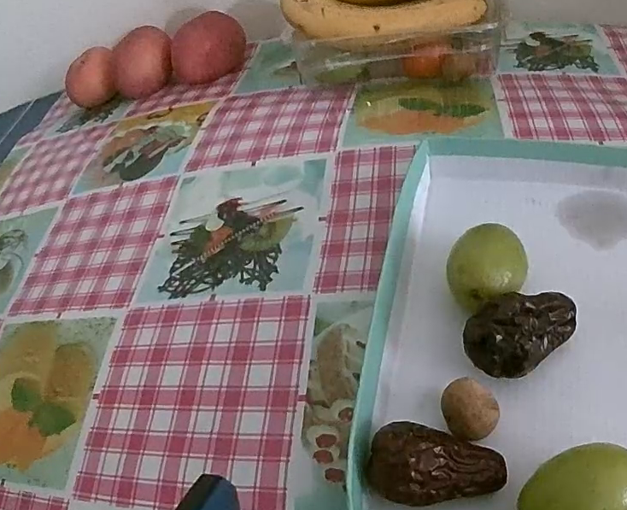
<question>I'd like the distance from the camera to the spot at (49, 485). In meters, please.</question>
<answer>0.252</answer>
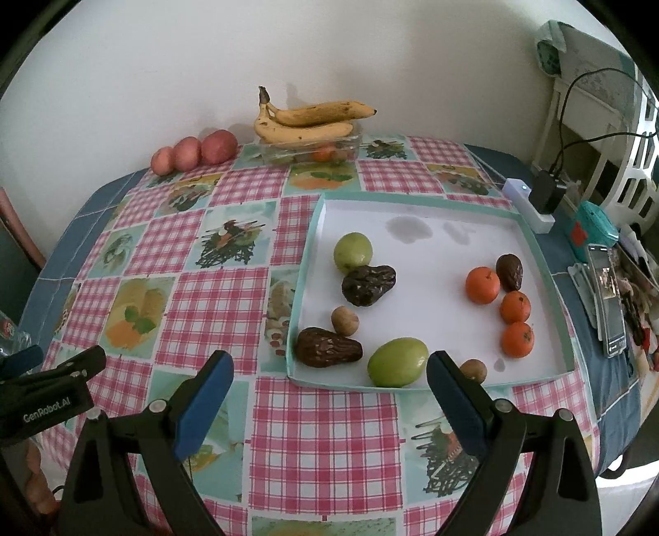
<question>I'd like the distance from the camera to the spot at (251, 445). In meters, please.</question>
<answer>0.178</answer>
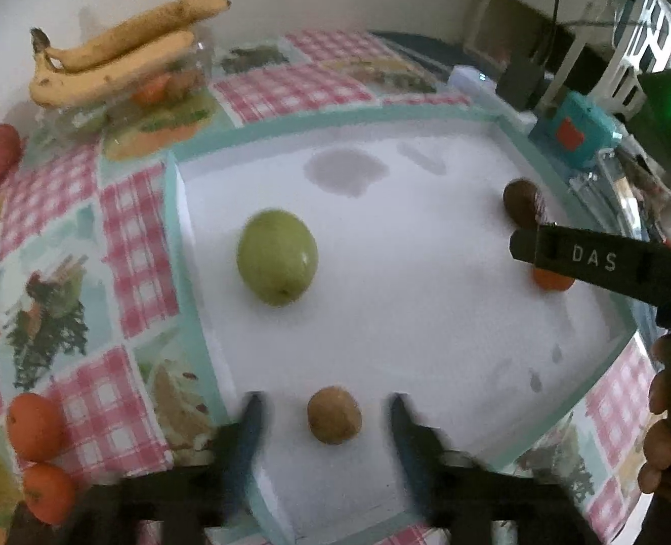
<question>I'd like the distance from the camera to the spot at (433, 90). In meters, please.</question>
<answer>0.294</answer>
